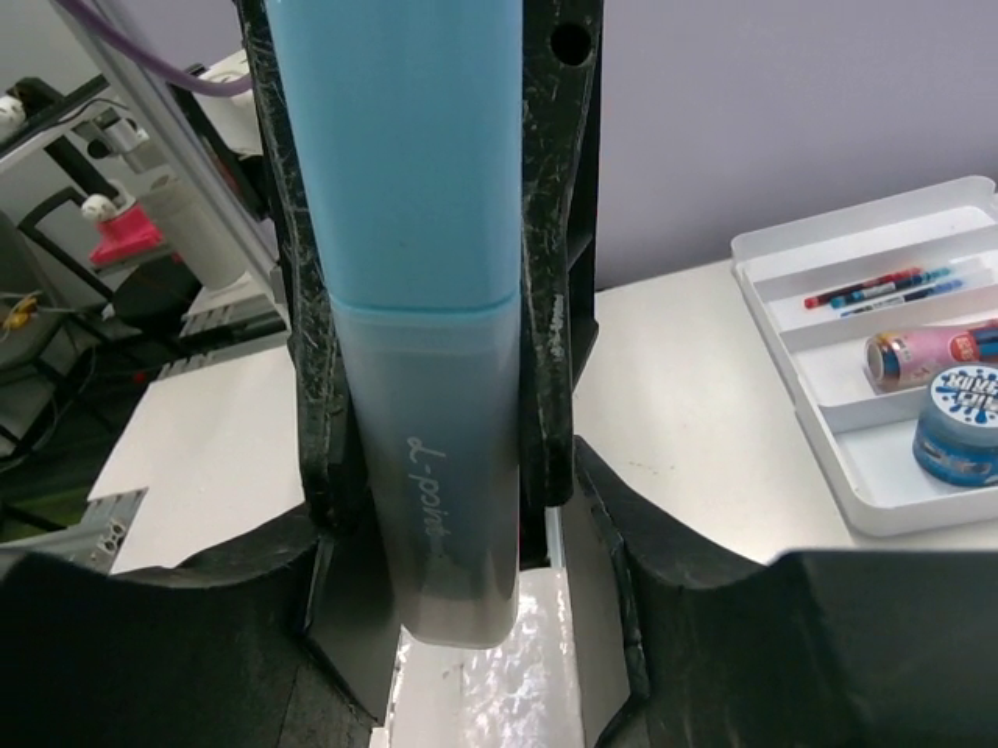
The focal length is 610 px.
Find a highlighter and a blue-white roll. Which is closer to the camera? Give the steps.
Highlighter: pixel (403, 89), depth ≈ 5.7 cm
Blue-white roll: pixel (955, 448), depth ≈ 43.2 cm
Compare the depths: 5.7 < 43.2
Closer to the camera: highlighter
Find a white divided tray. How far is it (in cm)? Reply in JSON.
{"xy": [858, 427], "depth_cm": 50.8}
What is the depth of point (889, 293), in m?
0.594
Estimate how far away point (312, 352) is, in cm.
8.3
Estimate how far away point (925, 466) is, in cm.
46.5
